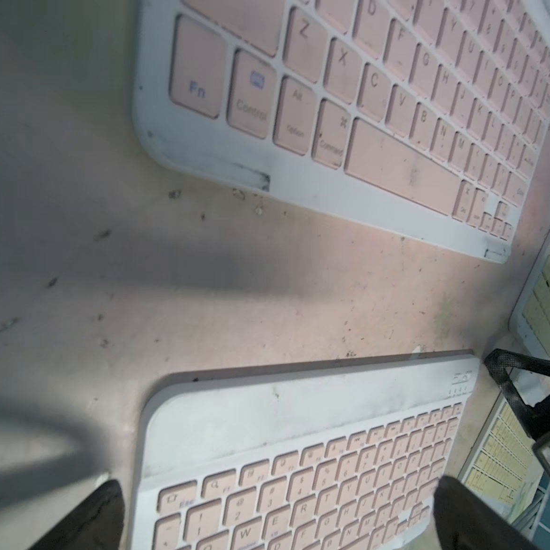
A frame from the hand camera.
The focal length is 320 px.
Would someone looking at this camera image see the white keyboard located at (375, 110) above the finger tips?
yes

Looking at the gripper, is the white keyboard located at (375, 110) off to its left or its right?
right

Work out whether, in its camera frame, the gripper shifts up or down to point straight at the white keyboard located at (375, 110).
up

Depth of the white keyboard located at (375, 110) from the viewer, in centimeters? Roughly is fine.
12 cm

